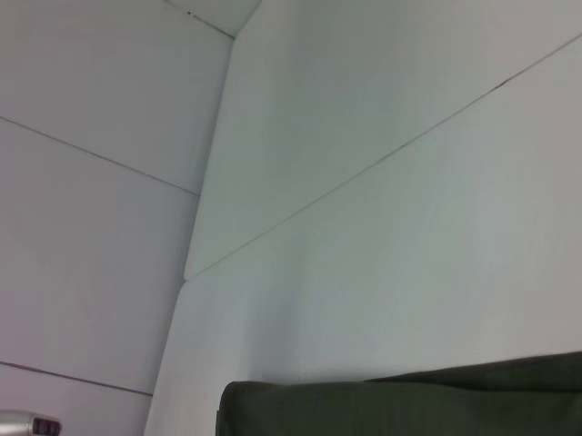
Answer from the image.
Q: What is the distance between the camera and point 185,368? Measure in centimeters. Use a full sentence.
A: The camera is separated from point 185,368 by 83.7 cm.
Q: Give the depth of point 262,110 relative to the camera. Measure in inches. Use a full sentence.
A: The depth of point 262,110 is 36.9 in.
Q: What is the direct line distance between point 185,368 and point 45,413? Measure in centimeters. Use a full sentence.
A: Measured point to point, point 185,368 and point 45,413 are 22.9 cm apart.
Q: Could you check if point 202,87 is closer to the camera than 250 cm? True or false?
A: True.
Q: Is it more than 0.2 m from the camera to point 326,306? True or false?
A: True.
